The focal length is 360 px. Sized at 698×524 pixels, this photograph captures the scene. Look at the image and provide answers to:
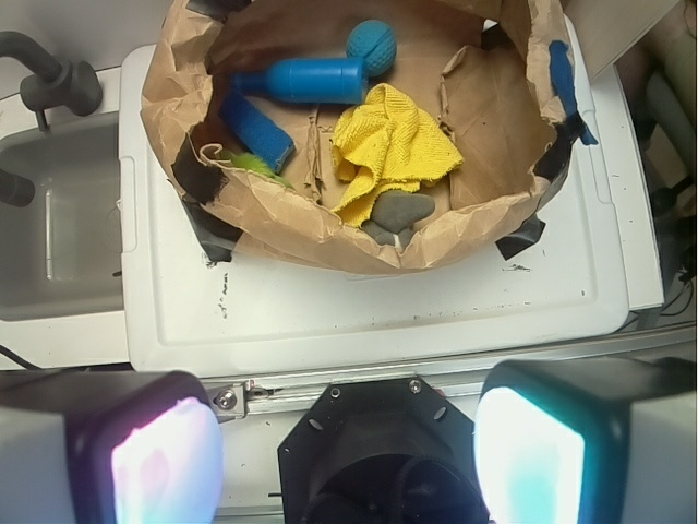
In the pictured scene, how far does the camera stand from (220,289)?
290mm

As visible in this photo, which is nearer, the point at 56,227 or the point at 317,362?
the point at 317,362

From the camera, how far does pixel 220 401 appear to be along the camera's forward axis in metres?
0.274

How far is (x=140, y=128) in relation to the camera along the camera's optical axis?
0.304 meters

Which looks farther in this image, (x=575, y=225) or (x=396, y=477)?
(x=575, y=225)

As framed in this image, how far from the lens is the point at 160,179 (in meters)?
0.299

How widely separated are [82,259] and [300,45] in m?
0.314

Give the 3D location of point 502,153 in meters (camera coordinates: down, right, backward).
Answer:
(-0.091, 0.136, -0.282)

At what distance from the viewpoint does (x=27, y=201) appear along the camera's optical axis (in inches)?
10.05

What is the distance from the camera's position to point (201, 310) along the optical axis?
0.289 meters

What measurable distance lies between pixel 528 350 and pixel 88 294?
42.7 centimetres

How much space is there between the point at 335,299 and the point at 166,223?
0.154 meters

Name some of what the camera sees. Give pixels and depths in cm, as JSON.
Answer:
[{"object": "yellow cloth", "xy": [394, 145], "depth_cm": 25.9}]

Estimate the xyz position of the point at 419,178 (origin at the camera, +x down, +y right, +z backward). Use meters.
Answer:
(-0.063, 0.062, -0.253)

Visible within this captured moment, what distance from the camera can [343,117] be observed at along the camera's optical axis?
280 millimetres

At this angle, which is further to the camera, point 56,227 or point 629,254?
point 56,227

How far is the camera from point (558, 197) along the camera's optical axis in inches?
11.23

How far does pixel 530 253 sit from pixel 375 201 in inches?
5.41
